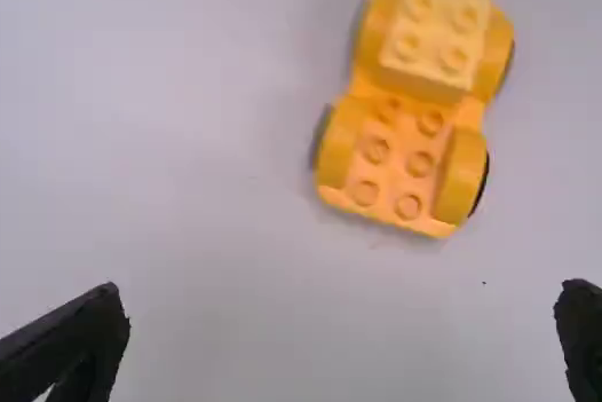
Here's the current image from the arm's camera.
For the fingers to point straight at the lighter yellow block at (436,36), how much horizontal and vertical travel is needed? [cm] Right by 3.2 centimetres, up by 3.9 centimetres.
Camera distance of the lighter yellow block at (436,36)? [cm] 15.1 centimetres.
